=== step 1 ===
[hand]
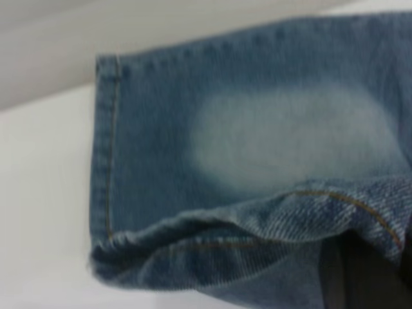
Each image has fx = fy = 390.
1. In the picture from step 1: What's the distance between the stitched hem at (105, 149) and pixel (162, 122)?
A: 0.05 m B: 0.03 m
A
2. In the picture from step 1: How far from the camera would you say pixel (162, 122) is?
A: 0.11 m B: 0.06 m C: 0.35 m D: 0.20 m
C
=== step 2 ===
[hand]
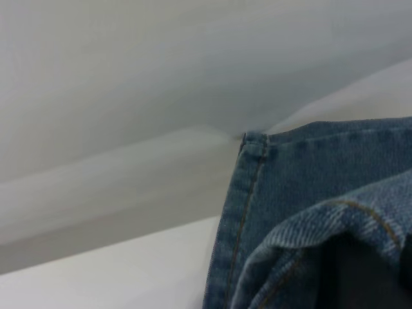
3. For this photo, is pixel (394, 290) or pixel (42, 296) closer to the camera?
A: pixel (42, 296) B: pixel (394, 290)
B
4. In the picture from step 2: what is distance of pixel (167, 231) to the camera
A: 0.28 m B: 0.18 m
A
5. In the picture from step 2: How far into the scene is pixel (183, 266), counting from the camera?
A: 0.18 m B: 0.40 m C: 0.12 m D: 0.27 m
D
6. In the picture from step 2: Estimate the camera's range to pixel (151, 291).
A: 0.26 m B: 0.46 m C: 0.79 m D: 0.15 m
A
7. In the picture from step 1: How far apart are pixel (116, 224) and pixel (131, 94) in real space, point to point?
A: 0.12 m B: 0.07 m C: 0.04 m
A
